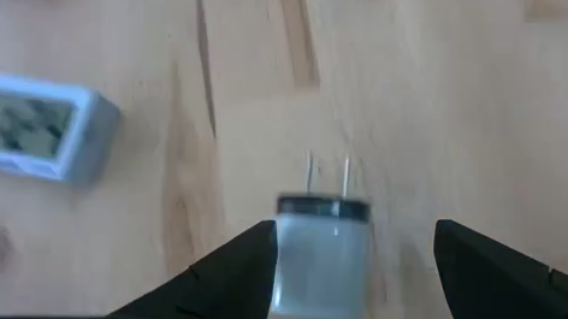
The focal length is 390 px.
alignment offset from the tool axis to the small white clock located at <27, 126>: 11.8 centimeters to the left / 2.1 centimeters up
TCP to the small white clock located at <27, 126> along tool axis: 3.9 centimeters
